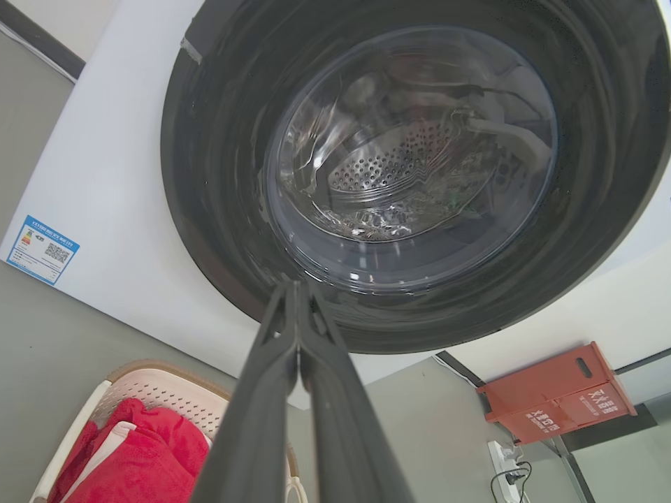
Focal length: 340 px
Depth reading at the spot at pixel column 457, row 402? Tell me briefly.
Answer:
Roughly 1.22 m from the viewpoint.
how far away is the spot at pixel column 581, row 382 from the camera in this shot
Tell me briefly.
Answer:
Roughly 1.22 m.
Camera-to-spot at pixel column 519, row 431 range? Tell me briefly.
Answer:
It's roughly 1.35 m from the lens.
How far away from the viewer does the spot at pixel column 510, row 86 sit? Tell me briefly.
Answer:
It's about 0.31 m away.
Which is at less depth: the spot at pixel column 480, row 404 or the spot at pixel column 384, row 237? Tell me briefly.
Answer:
The spot at pixel column 384, row 237.
